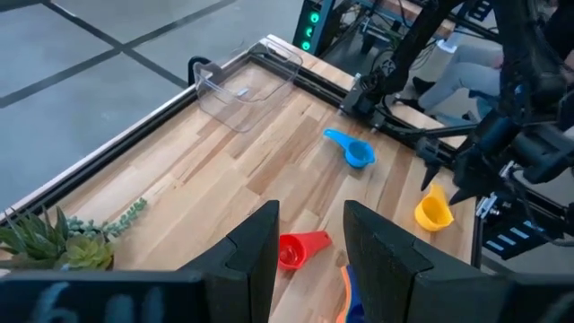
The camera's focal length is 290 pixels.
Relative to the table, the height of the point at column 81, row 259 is 80 millimetres.
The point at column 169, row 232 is 0 millimetres above the table.
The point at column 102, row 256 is 75 millimetres above the table.
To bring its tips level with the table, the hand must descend 416 millimetres.
